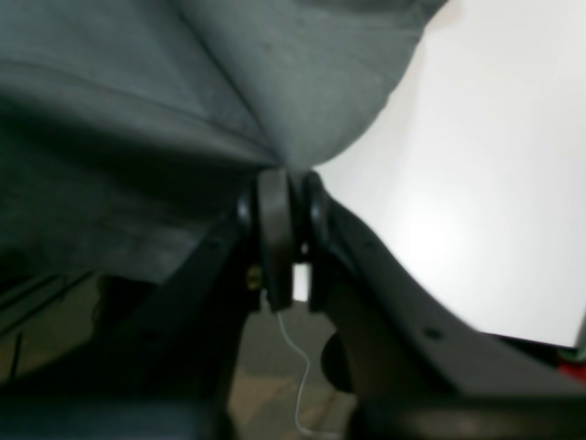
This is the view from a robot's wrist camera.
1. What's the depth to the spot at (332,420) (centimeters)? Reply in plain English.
It's roughly 103.0 cm from the lens.
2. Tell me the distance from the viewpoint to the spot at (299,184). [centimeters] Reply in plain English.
The camera is 10.6 cm from the spot at (299,184).
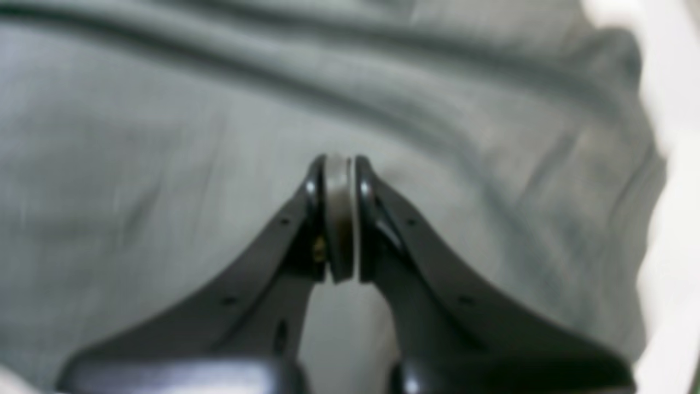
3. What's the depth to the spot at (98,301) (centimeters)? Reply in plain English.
It's roughly 16.4 cm from the lens.
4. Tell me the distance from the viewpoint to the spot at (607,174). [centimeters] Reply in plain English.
The camera is 23.1 cm from the spot at (607,174).
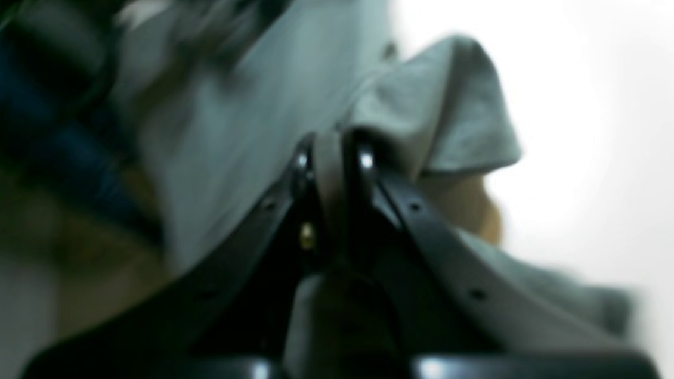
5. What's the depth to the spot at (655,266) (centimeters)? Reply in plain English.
It's roughly 15.5 cm from the lens.
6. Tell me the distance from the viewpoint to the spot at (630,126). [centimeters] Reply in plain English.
The camera is 18.8 cm from the spot at (630,126).
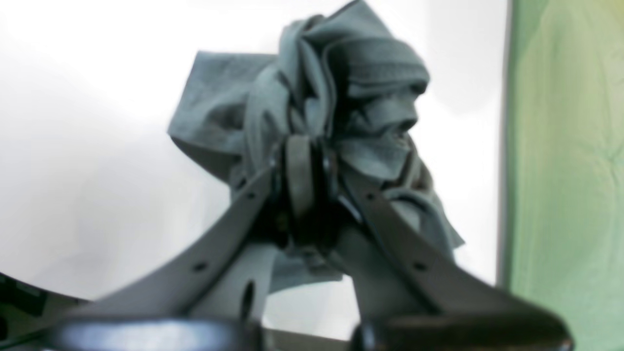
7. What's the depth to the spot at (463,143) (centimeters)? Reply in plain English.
It's roughly 26.1 cm from the lens.
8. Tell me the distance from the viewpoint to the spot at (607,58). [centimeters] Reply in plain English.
The camera is 32.0 cm from the spot at (607,58).
